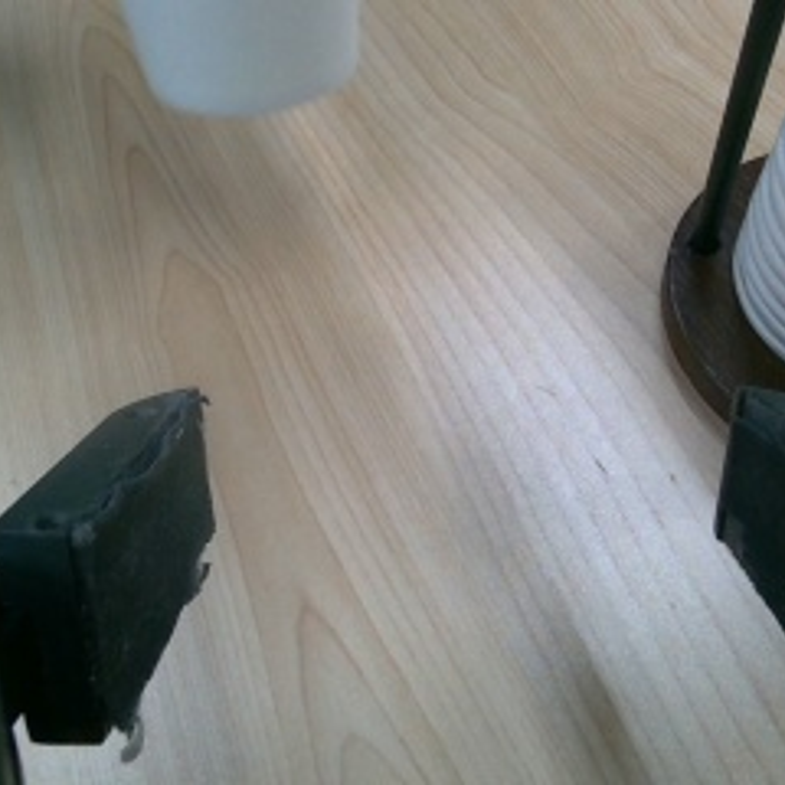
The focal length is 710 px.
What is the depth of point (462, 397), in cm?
19.2
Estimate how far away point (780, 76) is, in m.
0.238
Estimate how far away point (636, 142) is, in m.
0.231
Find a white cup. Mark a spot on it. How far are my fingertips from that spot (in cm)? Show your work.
Where the fingertips would meet: at (463, 433), depth ≈ 11.2 cm
White cup: at (237, 57), depth ≈ 15.9 cm
Ahead = object depth - fingertip depth = 15.9 - 11.2 = 4.7 cm
Right of the fingertips ≈ -4.7 cm
Down from the fingertips ≈ -8.2 cm
Total distance = √(ahead² + right² + down²) = √(4.7² + (-4.7)² + (-8.2)²) = 10.6 cm
